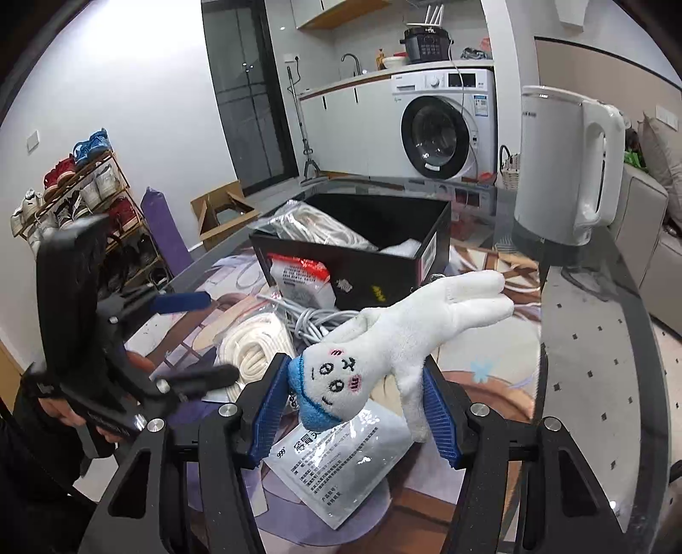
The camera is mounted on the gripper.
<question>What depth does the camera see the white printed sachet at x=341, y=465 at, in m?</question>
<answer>0.137 m from the camera.</answer>
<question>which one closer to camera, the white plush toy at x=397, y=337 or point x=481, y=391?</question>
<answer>The white plush toy at x=397, y=337 is closest.</answer>
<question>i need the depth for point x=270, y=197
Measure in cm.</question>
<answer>Somewhere near 221.2 cm.</answer>
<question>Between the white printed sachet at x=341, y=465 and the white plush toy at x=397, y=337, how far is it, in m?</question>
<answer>Around 0.094 m.</answer>
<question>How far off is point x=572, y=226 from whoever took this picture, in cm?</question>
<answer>Depth: 26.7 cm.</answer>
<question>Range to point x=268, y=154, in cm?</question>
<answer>Point x=268, y=154 sits about 208.0 cm away.</answer>
